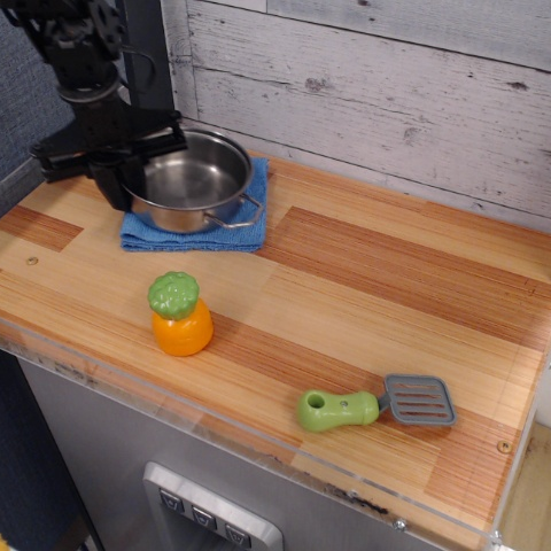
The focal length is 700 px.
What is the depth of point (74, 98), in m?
0.424
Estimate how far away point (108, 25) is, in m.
0.409
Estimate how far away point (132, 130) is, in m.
0.470
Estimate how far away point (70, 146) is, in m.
0.465
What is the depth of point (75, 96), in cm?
42.5
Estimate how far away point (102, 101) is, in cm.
42.8
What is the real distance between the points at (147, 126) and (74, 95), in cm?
5.9
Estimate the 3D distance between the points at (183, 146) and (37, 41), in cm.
12.3
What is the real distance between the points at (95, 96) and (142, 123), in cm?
5.3
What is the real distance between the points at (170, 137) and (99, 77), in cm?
7.9
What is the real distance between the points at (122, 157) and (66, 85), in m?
0.074
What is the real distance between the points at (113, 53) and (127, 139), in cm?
6.6
